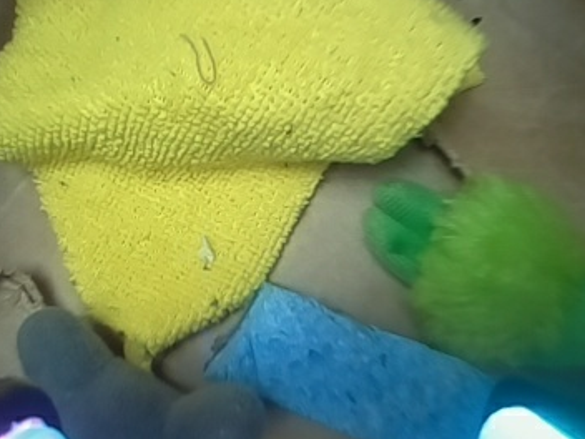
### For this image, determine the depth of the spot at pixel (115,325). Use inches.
5.5 in

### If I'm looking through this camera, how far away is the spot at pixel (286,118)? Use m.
0.119 m

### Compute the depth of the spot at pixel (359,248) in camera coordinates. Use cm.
15.4 cm

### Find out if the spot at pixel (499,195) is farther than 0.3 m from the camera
Nope

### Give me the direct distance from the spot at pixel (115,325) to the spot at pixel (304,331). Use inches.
1.9 in

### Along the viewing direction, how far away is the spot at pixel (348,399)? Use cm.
12.9 cm

